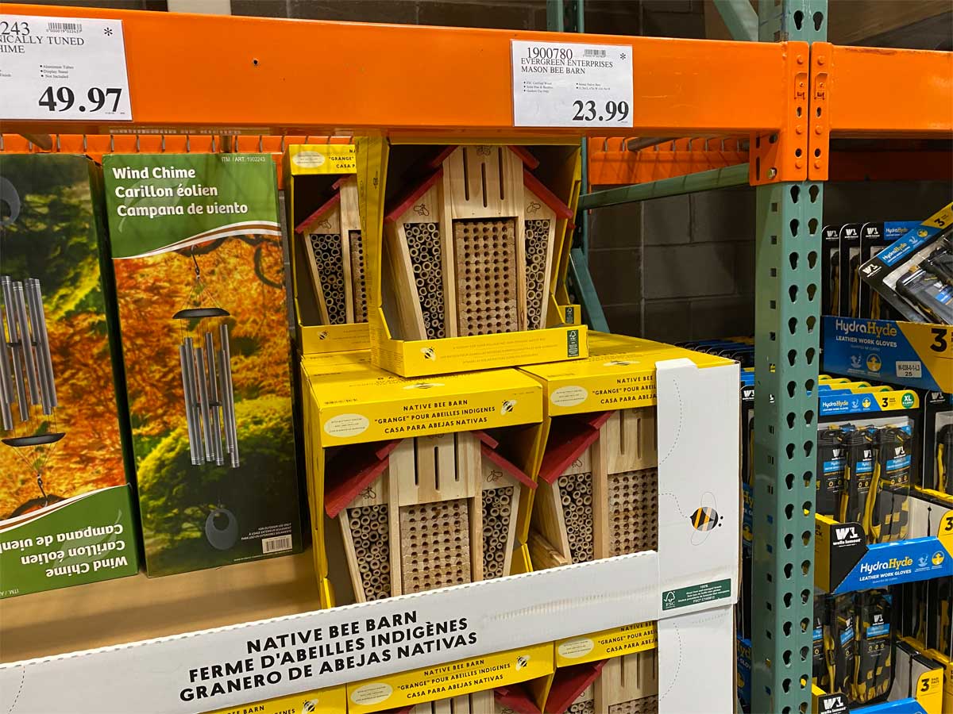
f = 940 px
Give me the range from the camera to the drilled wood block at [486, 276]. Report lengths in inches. ~56.1 inches.
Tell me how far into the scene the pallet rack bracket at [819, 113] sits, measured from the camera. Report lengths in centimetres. ~139.1 centimetres.
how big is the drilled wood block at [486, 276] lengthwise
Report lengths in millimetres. ~172 millimetres.
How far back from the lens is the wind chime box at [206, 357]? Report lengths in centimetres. ~154.7 centimetres.
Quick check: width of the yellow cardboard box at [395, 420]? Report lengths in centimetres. ~33.1 centimetres.
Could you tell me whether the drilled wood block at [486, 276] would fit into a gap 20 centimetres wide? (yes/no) Yes.
